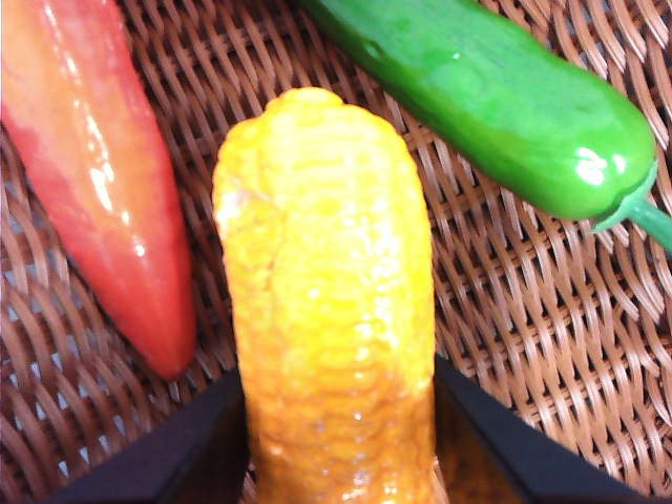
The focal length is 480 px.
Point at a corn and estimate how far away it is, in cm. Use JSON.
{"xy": [324, 303], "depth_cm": 8.4}
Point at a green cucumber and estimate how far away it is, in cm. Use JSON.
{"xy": [492, 95], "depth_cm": 11.1}
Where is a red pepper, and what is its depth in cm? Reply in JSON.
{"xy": [93, 180], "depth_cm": 10.9}
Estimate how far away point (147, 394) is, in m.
0.136
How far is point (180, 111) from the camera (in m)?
0.136
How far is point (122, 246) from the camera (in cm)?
11.4
